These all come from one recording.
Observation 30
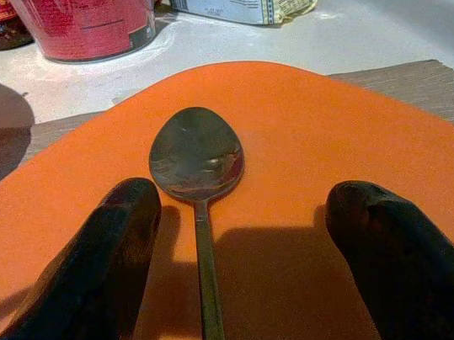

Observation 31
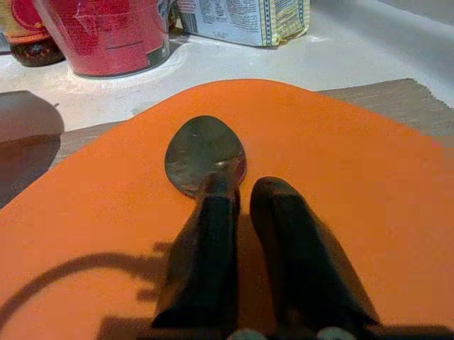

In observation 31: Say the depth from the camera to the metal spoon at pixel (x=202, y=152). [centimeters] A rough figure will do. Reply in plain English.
About 13 cm from the camera.
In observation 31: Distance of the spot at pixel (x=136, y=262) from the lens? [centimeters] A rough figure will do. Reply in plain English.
Its depth is about 10 cm.
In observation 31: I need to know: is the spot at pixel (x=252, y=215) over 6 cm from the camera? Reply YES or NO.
YES
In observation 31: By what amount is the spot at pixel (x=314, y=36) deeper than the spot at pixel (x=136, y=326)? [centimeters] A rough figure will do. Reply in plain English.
My estimate is 22 cm.
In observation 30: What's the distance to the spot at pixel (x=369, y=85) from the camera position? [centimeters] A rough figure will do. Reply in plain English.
Roughly 21 cm from the viewpoint.
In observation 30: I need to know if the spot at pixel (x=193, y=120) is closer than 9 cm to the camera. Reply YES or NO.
NO
